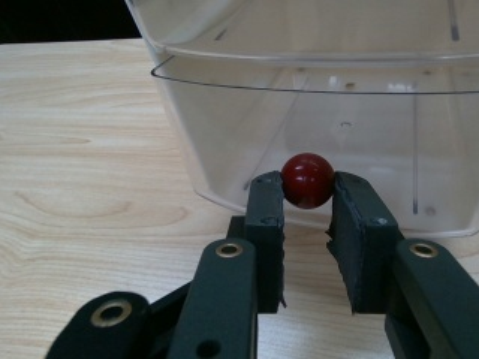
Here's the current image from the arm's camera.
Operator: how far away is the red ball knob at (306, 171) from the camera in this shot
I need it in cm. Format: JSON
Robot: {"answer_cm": 10}
